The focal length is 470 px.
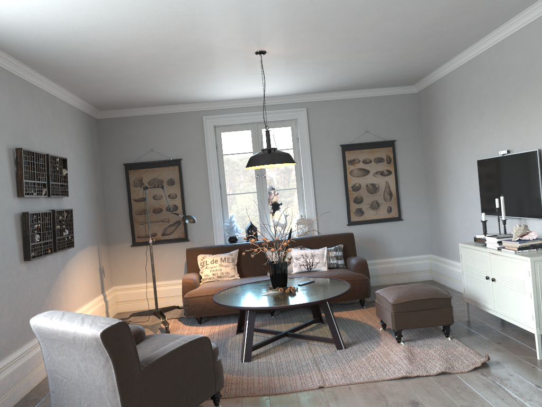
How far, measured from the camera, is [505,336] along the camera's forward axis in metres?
4.03

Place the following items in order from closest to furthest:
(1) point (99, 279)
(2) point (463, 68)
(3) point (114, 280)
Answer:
(2) point (463, 68)
(1) point (99, 279)
(3) point (114, 280)

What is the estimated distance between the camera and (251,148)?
21.5ft

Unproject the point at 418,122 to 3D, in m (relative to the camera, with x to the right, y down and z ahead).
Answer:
(2.09, -1.10, 6.64)

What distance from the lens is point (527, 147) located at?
4.21 m

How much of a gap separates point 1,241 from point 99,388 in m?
1.73

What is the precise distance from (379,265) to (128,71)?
415cm

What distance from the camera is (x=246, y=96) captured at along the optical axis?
628cm

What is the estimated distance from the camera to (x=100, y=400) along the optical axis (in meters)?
2.57

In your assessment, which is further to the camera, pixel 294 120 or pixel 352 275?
pixel 294 120

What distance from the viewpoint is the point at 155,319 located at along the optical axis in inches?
229

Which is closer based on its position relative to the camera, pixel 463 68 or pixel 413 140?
pixel 463 68

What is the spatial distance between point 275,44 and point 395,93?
2.94 m

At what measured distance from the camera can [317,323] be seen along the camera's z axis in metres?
4.94

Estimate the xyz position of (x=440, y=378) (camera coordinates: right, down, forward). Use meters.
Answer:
(1.19, 1.25, 3.29)

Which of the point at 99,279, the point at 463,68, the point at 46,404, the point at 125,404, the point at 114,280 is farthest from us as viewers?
the point at 114,280

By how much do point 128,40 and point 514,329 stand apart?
413cm

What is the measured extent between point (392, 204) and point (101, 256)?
3.98 meters

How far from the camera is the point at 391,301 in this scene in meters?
4.01

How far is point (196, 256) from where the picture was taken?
5865mm

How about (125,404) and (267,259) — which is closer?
(125,404)

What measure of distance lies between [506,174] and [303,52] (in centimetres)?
228

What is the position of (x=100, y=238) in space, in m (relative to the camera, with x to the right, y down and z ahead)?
(-2.20, 0.50, 6.08)
